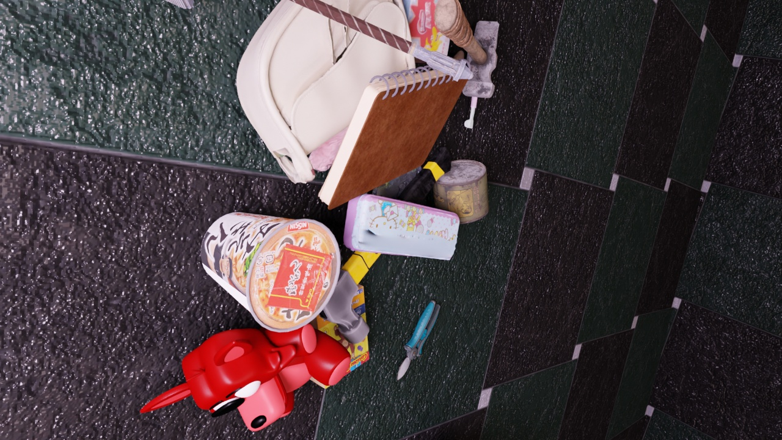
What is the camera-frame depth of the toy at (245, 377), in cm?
64.9
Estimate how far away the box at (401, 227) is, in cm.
77.6
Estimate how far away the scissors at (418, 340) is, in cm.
99.3
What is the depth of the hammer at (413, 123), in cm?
80.5
